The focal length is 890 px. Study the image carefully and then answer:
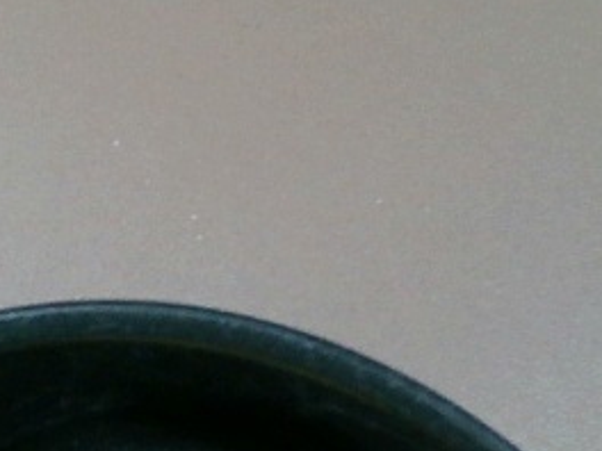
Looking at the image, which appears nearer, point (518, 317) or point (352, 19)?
point (518, 317)

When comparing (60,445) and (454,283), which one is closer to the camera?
(60,445)

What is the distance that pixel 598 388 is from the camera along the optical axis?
0.652 feet

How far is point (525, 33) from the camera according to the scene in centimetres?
22.9

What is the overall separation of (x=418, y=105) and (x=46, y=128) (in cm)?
9.3

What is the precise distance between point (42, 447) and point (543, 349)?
0.113 meters

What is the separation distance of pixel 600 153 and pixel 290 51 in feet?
0.255

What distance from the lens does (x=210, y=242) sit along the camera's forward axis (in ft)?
0.700

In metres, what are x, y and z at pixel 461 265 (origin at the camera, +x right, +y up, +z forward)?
(0.036, -0.010, 0.210)

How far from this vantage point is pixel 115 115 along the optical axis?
0.741 feet

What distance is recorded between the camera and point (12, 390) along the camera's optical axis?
14.5 cm

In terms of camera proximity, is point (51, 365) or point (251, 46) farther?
point (251, 46)

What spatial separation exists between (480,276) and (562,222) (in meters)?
0.023

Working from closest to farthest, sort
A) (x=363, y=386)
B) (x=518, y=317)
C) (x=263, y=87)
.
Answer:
(x=363, y=386), (x=518, y=317), (x=263, y=87)

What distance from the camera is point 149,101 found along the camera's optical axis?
227 mm

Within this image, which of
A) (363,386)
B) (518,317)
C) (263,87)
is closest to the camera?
(363,386)

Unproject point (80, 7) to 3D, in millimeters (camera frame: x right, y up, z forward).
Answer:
(-59, 57, 237)

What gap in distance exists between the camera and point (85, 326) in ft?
0.394

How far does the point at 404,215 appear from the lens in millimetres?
214

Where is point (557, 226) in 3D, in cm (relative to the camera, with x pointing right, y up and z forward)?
(5.8, -0.1, 21.2)

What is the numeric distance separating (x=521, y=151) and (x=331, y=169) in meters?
0.044

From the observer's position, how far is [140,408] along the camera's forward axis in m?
0.181

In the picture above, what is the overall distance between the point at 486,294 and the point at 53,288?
0.102 metres
